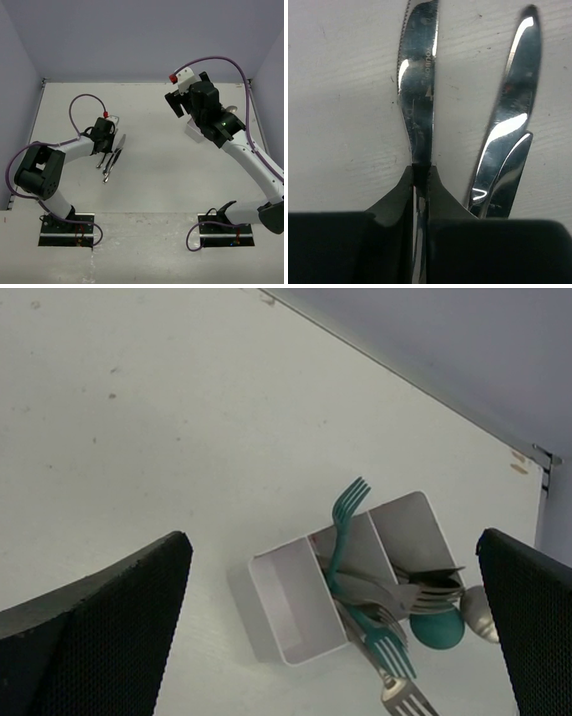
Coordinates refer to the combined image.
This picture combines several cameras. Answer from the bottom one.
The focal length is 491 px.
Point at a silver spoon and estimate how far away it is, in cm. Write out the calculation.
Position in the image: (475, 613)
Opposite edges: (469, 588), (484, 639)
Size in the image = sqrt((484 - 469)^2 + (639 - 588)^2) = 53 px
Real size: about 4.1 cm
Depth = focal length * real size / size in the image = 491 * 4.1 / 53 = 38.0 cm
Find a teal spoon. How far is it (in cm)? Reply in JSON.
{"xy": [438, 628], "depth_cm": 37.6}
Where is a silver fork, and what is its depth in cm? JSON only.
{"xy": [410, 706], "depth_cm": 34.0}
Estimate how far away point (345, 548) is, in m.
0.438
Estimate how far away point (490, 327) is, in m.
0.572
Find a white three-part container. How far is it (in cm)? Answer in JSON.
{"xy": [292, 607], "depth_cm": 45.7}
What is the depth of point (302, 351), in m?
0.573
